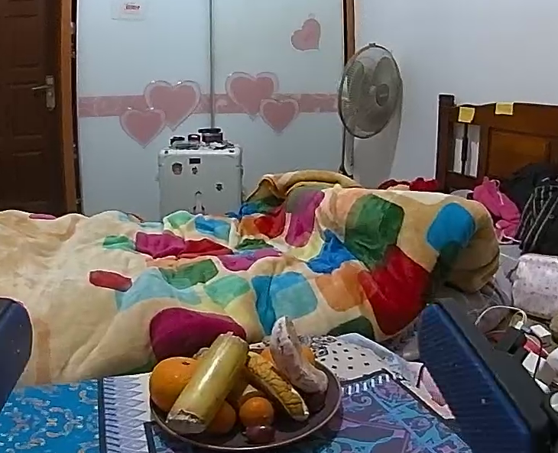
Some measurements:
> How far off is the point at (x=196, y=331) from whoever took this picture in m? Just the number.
0.69
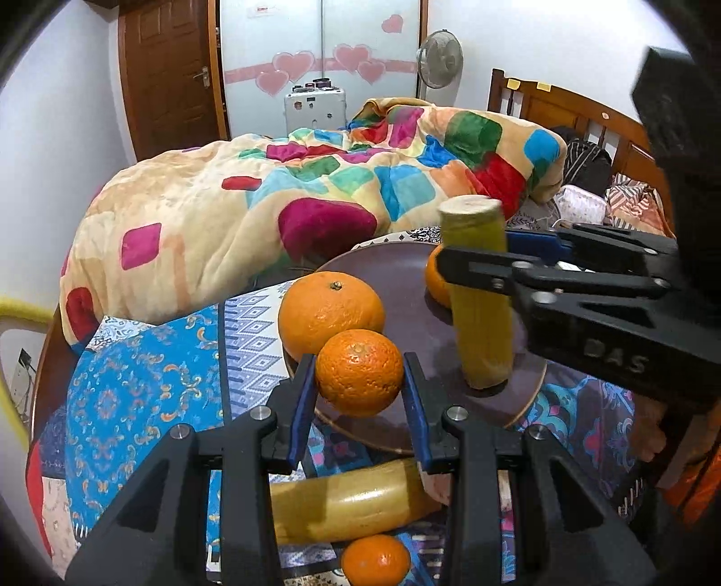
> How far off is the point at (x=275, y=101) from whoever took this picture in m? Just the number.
1.48
